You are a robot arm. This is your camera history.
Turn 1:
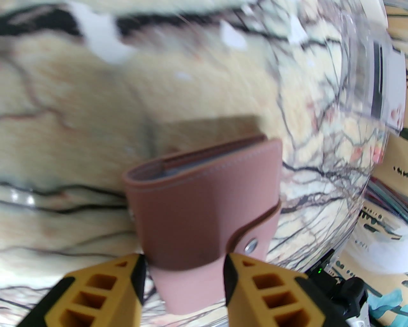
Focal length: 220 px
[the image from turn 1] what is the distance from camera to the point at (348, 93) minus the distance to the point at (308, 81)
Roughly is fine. It's 4 centimetres farther away.
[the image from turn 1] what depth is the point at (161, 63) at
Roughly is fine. That's 7 centimetres.
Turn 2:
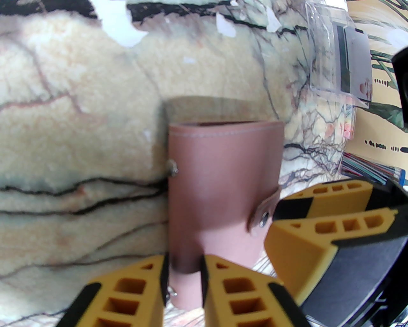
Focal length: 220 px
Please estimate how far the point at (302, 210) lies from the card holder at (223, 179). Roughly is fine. My estimate is 6 centimetres.
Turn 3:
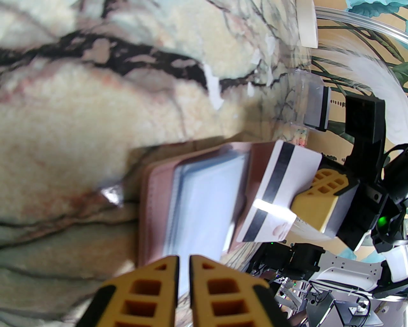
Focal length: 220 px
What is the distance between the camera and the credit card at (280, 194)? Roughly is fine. It's 15 centimetres away.
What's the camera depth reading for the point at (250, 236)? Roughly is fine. 16 centimetres.
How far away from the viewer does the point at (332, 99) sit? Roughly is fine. 57 centimetres or so.
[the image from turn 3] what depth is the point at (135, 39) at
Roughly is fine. Maybe 7 centimetres.
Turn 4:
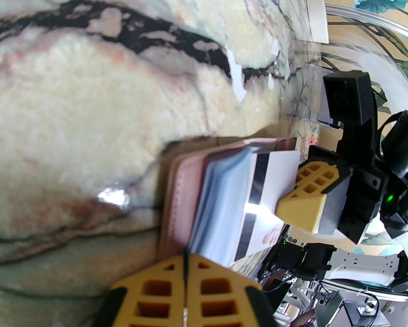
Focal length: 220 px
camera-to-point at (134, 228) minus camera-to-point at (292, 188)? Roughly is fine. Estimated -8 centimetres.
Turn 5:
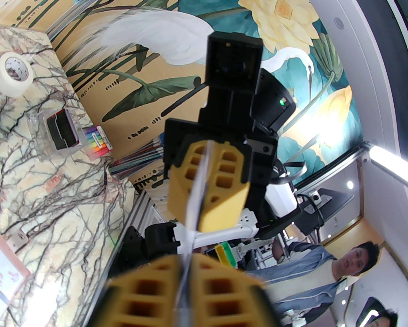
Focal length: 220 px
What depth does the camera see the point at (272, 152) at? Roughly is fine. Roughly 17 centimetres from the viewpoint.
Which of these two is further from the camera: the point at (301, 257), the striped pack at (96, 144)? The point at (301, 257) is deeper.
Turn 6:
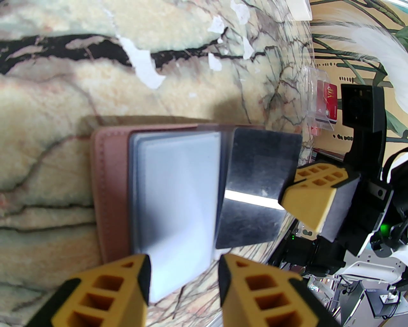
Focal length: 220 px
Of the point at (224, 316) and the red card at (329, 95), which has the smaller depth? the point at (224, 316)
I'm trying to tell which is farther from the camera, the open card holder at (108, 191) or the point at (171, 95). That's the point at (171, 95).
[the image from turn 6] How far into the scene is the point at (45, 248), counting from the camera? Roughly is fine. 6 centimetres from the camera.
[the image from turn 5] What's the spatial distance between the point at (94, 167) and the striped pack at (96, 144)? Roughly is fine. About 7 centimetres.
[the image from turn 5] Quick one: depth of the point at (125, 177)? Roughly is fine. Its depth is about 67 centimetres.
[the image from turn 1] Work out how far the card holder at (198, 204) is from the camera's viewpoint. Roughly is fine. Estimated at 8 centimetres.
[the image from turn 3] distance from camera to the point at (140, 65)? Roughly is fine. Roughly 7 centimetres from the viewpoint.
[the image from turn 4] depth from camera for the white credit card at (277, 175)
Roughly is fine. Looks like 13 centimetres.
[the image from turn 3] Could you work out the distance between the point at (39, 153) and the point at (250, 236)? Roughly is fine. Around 16 centimetres.
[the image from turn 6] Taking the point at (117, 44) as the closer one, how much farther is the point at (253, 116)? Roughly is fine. The point at (253, 116) sits 10 centimetres further back.
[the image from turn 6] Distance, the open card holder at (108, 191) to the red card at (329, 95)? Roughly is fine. About 46 centimetres, straight-line.
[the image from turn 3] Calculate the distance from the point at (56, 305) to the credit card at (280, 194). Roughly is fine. Somewhere around 16 centimetres.
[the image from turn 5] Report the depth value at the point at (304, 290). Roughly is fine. Roughly 85 centimetres.
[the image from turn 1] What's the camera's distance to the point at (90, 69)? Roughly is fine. Approximately 6 centimetres.
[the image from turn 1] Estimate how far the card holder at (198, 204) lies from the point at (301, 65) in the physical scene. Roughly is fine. That's roughly 11 centimetres.
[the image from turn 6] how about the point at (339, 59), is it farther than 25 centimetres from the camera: Yes
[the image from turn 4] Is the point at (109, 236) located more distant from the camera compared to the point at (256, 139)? No
